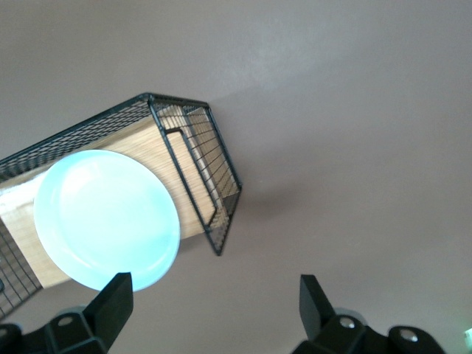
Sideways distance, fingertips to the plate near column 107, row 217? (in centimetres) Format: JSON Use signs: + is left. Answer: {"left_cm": 15.1}
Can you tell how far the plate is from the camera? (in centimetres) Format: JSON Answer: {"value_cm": 35.5}
